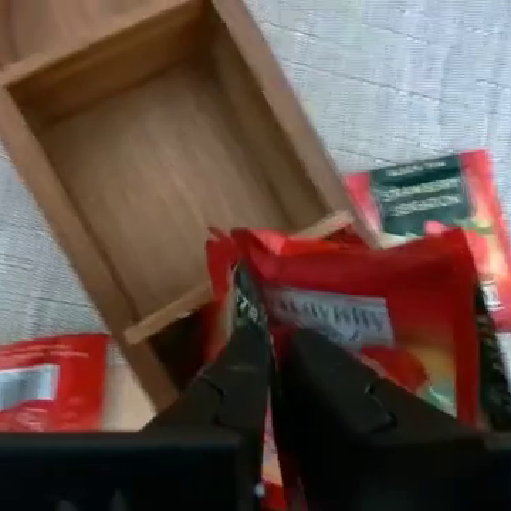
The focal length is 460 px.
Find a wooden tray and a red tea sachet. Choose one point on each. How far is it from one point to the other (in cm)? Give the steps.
Wooden tray: at (132, 91), depth ≈ 16.5 cm
Red tea sachet: at (419, 199), depth ≈ 18.5 cm
Gap across the image ≈ 11.7 cm
Depth gap = 18.5 − 16.5 = 2.0 cm
Straight-line distance = √(gap across the image² + depth gap²) = √(11.7² + 2.0²) = 11.9 cm
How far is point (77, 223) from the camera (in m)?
0.123
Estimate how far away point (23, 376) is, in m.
0.160
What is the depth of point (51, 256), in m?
0.167
